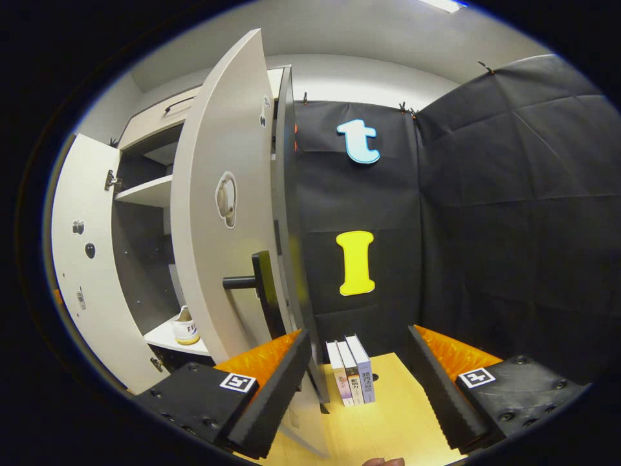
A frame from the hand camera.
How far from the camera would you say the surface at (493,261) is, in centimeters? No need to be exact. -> Somewhere near 50 cm.
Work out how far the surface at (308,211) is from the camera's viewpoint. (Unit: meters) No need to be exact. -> That's 0.90 m.
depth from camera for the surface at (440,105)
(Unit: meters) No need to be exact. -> The depth is 0.66 m.
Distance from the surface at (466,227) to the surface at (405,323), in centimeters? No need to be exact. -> About 64 cm apart.
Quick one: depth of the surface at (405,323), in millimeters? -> Looks like 904 mm.
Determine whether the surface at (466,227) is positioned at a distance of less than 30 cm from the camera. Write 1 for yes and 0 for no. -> 0
